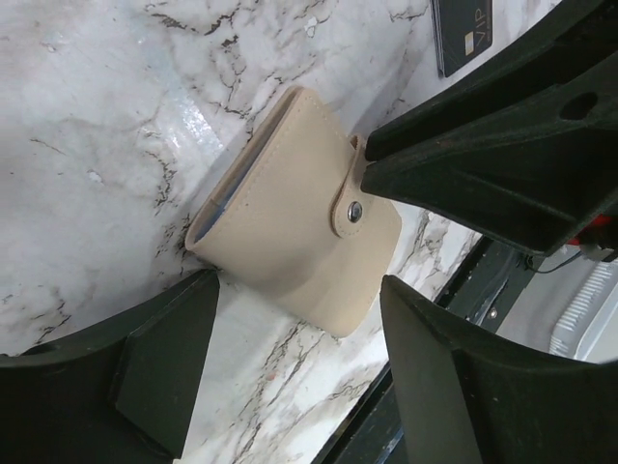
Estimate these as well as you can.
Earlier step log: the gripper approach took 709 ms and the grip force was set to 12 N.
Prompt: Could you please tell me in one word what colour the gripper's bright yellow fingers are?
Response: Black

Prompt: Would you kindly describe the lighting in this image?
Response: The scene is evenly lit, with soft shadows and a glossy reflection on the surface at the upper left.

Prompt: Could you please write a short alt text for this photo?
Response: A robot gripper's black fingers surround a beige snap-closure holder on a marble-patterned surface.

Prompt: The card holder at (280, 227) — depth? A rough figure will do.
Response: 6 inches

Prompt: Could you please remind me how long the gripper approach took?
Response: The gripper approach took 709 ms.

